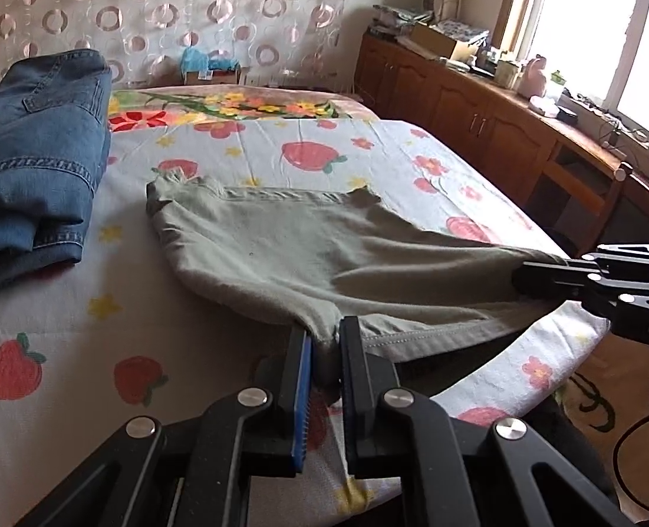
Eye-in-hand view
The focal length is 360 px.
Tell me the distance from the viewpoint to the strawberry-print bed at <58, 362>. 0.6 ft
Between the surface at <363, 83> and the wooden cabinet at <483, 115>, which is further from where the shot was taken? the surface at <363, 83>
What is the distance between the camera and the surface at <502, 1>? 4.5 ft
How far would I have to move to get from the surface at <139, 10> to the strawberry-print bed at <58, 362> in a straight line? 6.4 ft
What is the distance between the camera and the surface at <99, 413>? 0.5 ft
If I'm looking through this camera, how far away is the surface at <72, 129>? 0.7 ft
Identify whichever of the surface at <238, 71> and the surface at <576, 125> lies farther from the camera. the surface at <238, 71>
